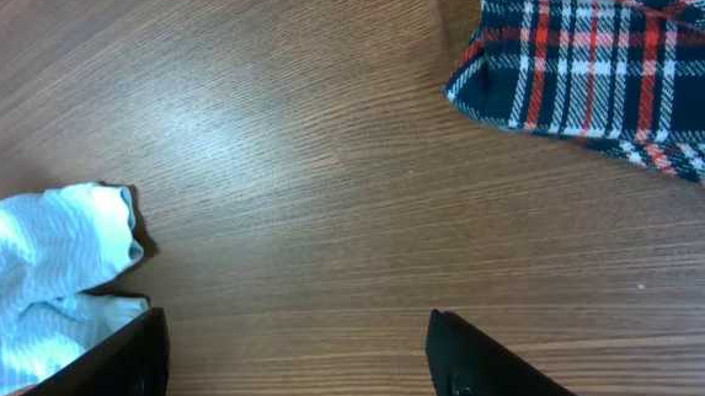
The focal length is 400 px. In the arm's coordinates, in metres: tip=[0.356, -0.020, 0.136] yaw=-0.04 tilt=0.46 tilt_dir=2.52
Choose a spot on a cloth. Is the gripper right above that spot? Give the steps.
Cloth: pixel (42, 245)
Where the gripper would land: (406, 199)
Offset right in the image ≈ -0.297 m
Offset up in the image ≈ -0.063 m
Image right, in the arm's axes = (cos(yaw), sin(yaw)) = (cos(-0.04), sin(-0.04)) = (0.999, -0.040)
Image up, in the arm's axes = (-sin(yaw), cos(yaw)) = (0.040, 0.999)
Move = offset right * image right + offset up * image up = -0.297 * (0.999, -0.040) + (-0.063) * (0.040, 0.999) = (-0.299, -0.051) m
New position = tip + move = (0.356, -0.020) + (-0.299, -0.051) = (0.057, -0.071) m
Distance to move = sqrt((-0.299)^2 + (-0.051)^2) = 0.303 m
Lined up (within 0.02 m)? 0.303 >= 0.02, so no
